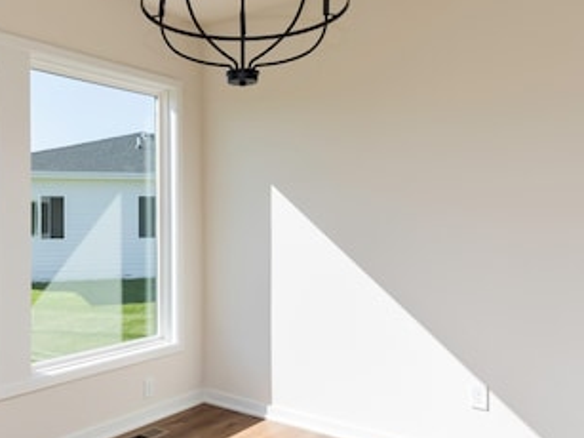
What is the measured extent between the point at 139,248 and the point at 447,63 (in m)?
2.30

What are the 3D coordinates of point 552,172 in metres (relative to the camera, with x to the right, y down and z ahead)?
(1.28, -0.22, 3.34)

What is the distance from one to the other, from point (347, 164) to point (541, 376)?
5.33 ft

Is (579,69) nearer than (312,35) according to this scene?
Yes

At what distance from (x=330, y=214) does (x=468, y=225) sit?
34.1 inches

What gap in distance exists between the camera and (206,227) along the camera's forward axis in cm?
462

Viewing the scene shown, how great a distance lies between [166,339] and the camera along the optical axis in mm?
4347

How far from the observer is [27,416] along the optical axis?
3.17 m

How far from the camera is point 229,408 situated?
173 inches

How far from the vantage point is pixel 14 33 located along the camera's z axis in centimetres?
320

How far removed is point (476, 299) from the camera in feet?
11.6

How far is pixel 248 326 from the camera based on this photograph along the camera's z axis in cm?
438

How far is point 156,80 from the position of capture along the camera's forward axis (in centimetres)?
420

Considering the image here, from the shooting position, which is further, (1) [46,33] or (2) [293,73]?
(2) [293,73]

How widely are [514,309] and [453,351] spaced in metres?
0.40

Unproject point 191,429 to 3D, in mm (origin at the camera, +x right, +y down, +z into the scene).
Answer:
(-683, 1428, 3922)

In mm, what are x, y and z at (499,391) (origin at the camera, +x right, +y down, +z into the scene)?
(1103, 948, 3445)

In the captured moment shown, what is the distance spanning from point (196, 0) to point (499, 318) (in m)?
2.69

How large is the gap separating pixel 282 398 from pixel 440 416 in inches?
43.3

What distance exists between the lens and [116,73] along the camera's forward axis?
153 inches
